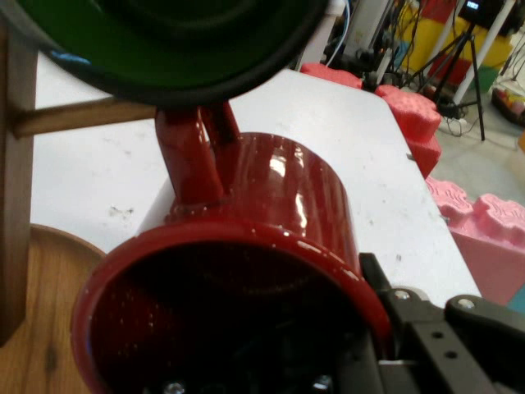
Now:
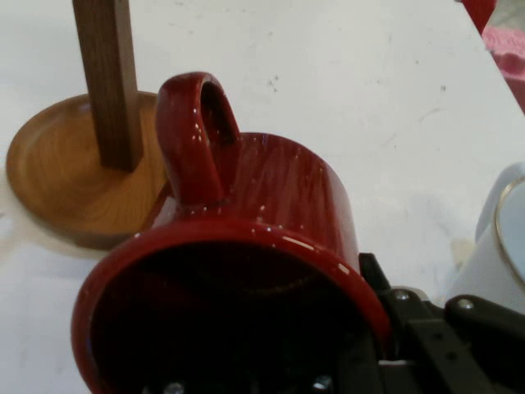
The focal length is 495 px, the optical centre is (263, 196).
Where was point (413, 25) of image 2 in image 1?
[367, 179]
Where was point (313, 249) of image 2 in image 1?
moved
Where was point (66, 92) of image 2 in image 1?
out of view
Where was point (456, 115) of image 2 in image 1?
hidden
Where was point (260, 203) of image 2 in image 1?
moved
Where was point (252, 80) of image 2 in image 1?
hidden
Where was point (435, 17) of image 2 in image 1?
[389, 174]
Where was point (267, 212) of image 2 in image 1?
moved
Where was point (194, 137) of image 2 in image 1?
moved
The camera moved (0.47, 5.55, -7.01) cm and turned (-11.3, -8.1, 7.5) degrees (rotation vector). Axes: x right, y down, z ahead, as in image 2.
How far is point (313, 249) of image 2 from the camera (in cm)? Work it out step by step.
Match in image 1: it moved, so can't triangulate
Estimated depth ≈ 11.3 cm
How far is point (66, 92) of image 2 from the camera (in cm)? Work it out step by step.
Match in image 1: out of view, so can't triangulate
Estimated depth ≈ 41.9 cm
